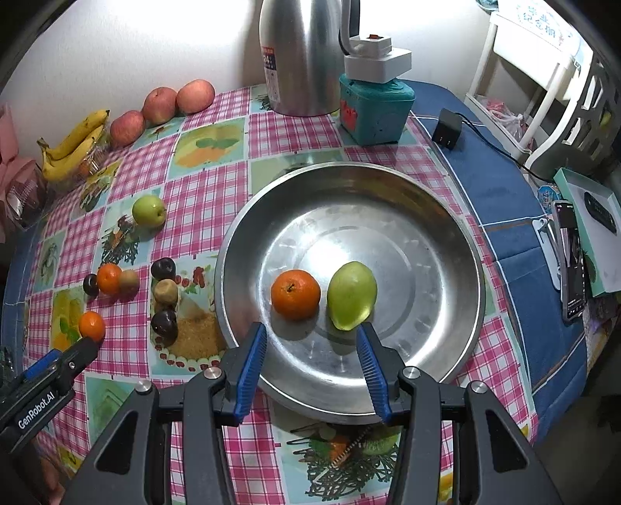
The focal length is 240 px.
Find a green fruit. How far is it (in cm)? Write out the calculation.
Position in the image: (352, 290)
Opposite edges: (352, 262), (352, 329)
Apparent span = 329 - 262 = 67 px
True span: about 5.1 cm
Depth = focal length * true span / apparent span = 240 * 5.1 / 67 = 18.3 cm
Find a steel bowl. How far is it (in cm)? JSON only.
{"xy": [324, 216], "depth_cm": 23.4}
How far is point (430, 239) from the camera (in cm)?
21.5
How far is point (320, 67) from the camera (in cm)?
23.7
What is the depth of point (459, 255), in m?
0.192
